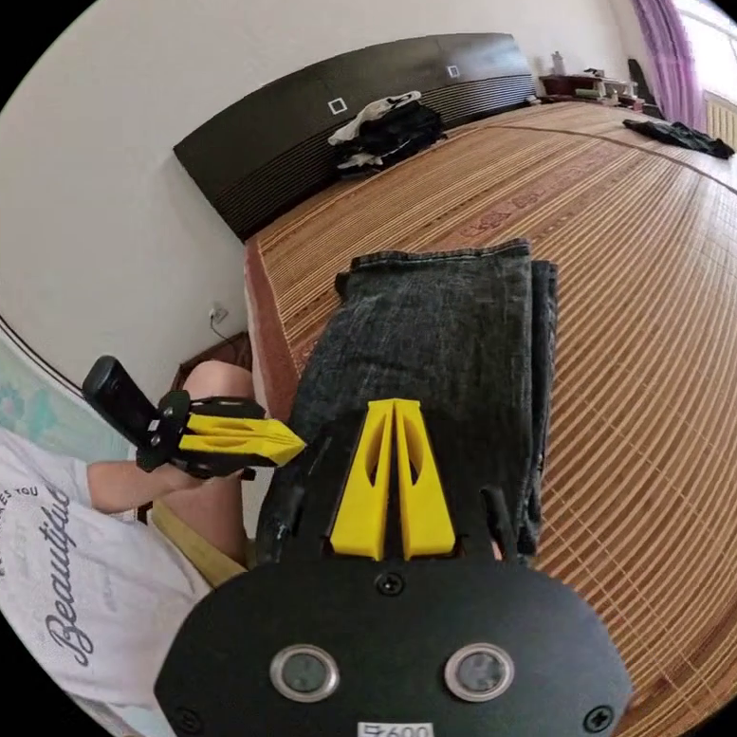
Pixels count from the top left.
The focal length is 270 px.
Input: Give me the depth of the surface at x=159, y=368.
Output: about 170.9 centimetres
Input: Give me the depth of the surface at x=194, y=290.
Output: about 149.0 centimetres
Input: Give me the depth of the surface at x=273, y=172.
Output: about 115.2 centimetres
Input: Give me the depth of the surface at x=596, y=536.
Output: about 14.7 centimetres
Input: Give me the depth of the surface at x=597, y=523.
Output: about 15.3 centimetres
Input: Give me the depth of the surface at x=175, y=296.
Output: about 145.5 centimetres
